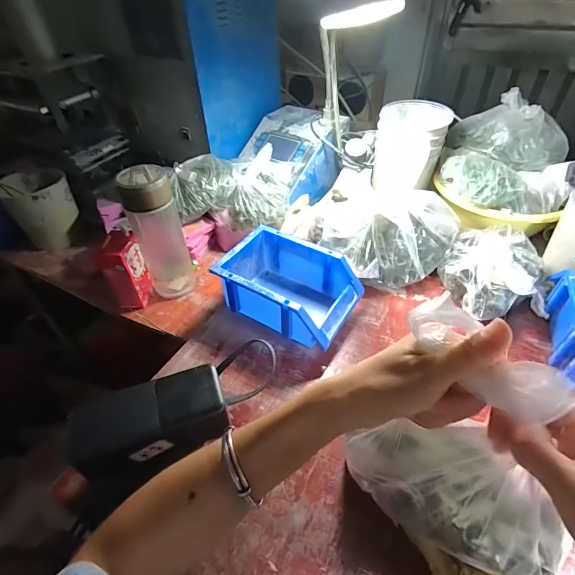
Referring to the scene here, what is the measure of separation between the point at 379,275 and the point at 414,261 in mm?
57

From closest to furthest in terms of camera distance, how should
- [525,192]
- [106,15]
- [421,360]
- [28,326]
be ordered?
[421,360] < [525,192] < [106,15] < [28,326]

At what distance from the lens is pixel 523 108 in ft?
2.04

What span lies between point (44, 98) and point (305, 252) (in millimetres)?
507

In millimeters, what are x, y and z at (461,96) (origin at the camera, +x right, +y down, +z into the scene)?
(568, -622, 1154)

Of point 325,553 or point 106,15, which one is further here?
point 106,15

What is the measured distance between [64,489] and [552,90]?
1.46m

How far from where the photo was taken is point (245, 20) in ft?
2.07

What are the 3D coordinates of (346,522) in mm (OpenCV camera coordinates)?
(55, 221, 332)

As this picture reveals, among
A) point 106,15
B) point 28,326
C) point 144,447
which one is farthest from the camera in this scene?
point 28,326

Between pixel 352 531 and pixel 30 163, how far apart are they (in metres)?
0.80

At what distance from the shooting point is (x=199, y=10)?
0.54m

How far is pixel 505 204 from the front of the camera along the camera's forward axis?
55.9 centimetres

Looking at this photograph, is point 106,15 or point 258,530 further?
point 106,15

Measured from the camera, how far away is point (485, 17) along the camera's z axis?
995mm

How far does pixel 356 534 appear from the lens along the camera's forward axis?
328mm

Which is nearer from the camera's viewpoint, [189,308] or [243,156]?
[189,308]

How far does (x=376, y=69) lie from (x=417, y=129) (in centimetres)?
66.0

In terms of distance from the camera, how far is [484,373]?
8.17 inches

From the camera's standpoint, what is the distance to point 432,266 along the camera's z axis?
0.55 m

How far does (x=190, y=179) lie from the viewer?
0.59m

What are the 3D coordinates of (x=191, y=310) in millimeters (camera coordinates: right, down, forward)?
(-148, 36, 547)

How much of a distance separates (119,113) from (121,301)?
39.2 centimetres
